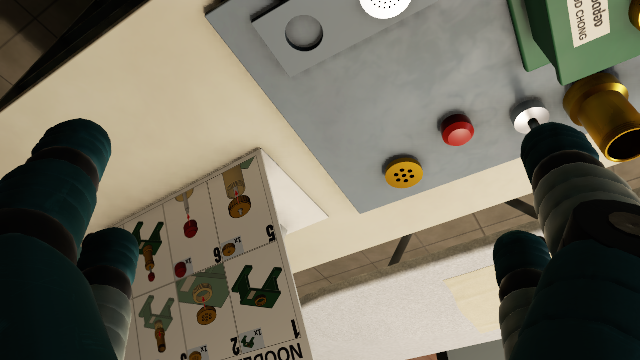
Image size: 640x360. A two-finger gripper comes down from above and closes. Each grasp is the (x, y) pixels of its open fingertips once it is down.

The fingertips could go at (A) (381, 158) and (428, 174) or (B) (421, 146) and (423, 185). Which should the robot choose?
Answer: A

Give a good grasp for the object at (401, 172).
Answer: [[377, 174], [428, 164]]

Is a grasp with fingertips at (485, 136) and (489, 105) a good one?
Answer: No

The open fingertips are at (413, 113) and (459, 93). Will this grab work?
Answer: No

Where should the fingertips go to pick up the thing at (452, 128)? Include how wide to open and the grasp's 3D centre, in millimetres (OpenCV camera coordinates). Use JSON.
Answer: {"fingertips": [[432, 134], [478, 117]], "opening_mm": 63, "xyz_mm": [185, -73, 570]}

